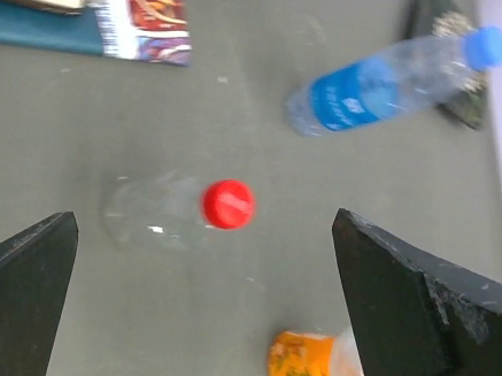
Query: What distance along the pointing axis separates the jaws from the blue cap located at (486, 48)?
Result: 215 millimetres
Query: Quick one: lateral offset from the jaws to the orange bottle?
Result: 92 millimetres right
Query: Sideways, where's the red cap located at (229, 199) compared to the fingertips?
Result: 16 millimetres right
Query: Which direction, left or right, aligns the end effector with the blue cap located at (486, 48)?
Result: right
